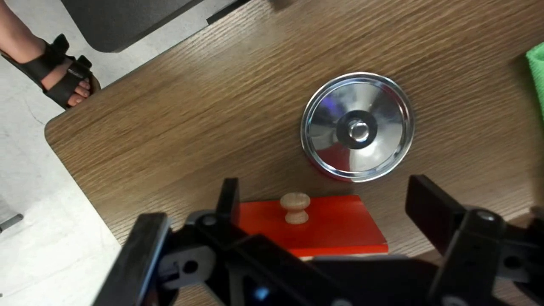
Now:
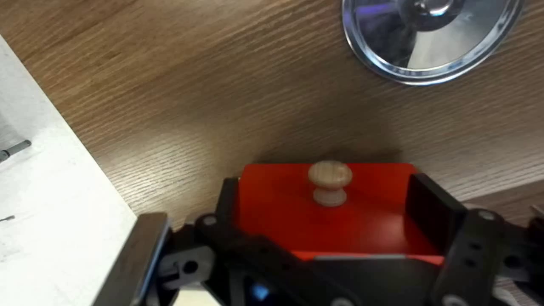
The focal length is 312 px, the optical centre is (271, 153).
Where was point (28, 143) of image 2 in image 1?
[20, 216]
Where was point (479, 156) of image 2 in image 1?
[407, 223]
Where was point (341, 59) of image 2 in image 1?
[303, 163]
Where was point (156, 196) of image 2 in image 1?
hidden
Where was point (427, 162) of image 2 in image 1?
hidden
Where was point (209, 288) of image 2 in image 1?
on the gripper
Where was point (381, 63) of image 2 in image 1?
[330, 166]
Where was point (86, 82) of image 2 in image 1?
[119, 185]
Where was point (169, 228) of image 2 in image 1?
on the gripper
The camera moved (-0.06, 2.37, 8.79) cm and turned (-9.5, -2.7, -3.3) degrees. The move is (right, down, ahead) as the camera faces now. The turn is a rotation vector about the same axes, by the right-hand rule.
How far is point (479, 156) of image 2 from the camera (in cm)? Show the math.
In image 1: (407, 223)
Lens distortion: small
With the camera's turn undone = (407, 223) rotated by (9.5, 2.7, 3.3) degrees = (418, 179)
Shift in x = 418 - 479 = -61 px
Pixels from centre = 418 - 271 = 147 px
Depth = (focal length * move right - pixels from centre * move ahead) / shift = (312 * (-0.06) - 147 * 8.79) / (-61) = (-18.72 - 1292.13) / (-61) = -1310.85 / (-61) = 21.5 cm
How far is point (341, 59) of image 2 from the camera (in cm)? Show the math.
In image 1: (303, 163)
Lens distortion: small
With the camera's turn undone = (303, 163) rotated by (9.5, 2.7, 3.3) degrees = (319, 113)
Shift in y = 113 - 59 = 54 px
Pixels from centre = 113 - 153 = -40 px
Depth = (focal length * move down - pixels from centre * move ahead) / shift = (312 * 2.37 - (-40) * 8.79) / 54 = (739.44 - (-351.6)) / 54 = 1091.04 / 54 = 20.2 cm
